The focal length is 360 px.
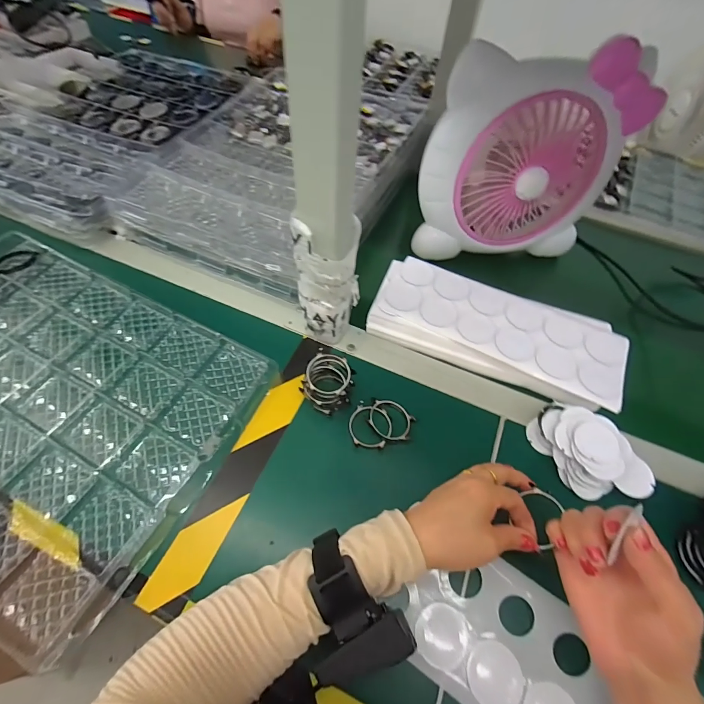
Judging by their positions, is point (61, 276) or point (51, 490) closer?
point (51, 490)

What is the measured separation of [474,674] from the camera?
11.39 inches

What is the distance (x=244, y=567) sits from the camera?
0.317m

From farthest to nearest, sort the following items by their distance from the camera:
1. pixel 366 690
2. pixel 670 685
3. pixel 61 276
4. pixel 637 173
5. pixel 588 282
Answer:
pixel 637 173, pixel 588 282, pixel 61 276, pixel 366 690, pixel 670 685

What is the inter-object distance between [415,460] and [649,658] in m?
0.203

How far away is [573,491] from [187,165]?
0.632 meters

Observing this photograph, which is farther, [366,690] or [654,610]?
[366,690]

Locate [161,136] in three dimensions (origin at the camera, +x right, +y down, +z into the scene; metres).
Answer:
(-0.288, -0.325, 0.549)

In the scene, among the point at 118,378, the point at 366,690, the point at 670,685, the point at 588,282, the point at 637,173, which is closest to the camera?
the point at 670,685

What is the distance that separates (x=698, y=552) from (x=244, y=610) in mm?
387

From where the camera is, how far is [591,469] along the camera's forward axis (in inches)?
13.90

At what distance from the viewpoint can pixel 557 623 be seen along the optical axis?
11.69 inches

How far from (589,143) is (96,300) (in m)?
0.653

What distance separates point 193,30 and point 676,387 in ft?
4.655

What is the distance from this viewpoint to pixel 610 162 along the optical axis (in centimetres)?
45.9

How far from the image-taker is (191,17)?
3.312 feet

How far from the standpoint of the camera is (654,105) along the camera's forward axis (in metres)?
0.420

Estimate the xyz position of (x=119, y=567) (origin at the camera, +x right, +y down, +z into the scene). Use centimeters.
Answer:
(-18.7, 17.3, 29.2)

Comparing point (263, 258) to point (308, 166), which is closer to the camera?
point (308, 166)

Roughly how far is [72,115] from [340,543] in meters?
0.759

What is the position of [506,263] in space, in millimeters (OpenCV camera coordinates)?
(259, -148, 609)

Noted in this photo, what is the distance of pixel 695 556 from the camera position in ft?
1.068

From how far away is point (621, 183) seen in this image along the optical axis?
0.686m
